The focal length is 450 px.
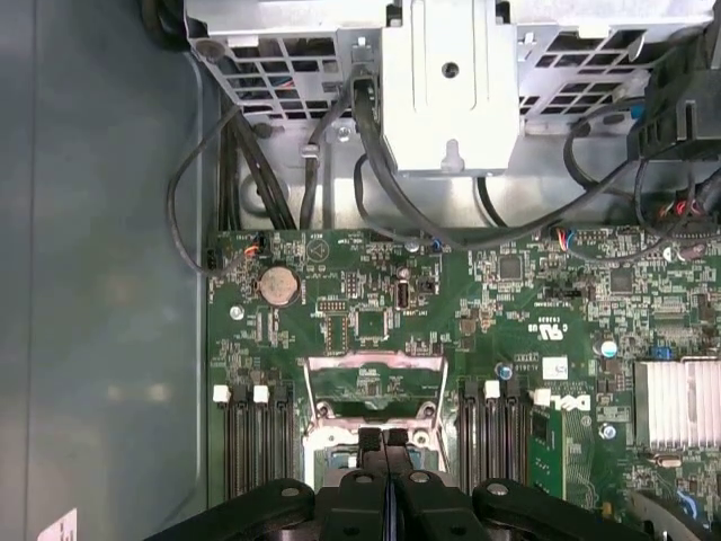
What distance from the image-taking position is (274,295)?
235 mm

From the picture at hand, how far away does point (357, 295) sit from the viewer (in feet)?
0.784

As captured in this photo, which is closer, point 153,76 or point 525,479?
point 153,76

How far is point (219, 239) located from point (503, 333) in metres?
0.160

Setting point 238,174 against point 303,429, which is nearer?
point 303,429

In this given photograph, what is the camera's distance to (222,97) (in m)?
0.240

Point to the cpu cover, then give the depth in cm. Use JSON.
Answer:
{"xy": [377, 363], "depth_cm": 23.7}

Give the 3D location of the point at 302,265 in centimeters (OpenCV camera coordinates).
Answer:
(-3.0, -0.5, 24.1)

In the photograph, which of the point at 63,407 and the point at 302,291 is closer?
the point at 63,407

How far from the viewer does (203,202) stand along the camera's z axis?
0.785 ft

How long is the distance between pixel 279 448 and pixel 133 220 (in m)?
0.137

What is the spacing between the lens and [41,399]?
12.4cm

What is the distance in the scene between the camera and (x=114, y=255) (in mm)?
160

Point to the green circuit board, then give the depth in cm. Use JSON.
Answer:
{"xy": [339, 283], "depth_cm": 24.0}

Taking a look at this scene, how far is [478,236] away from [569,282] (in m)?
0.054

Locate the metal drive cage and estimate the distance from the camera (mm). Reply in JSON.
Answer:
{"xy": [283, 46], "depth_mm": 175}

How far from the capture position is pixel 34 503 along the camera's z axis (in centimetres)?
12.2

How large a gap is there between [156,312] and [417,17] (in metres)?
0.157

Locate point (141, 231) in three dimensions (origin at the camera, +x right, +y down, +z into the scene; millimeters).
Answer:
(-88, -18, 181)

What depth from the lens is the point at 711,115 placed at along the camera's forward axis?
0.529ft
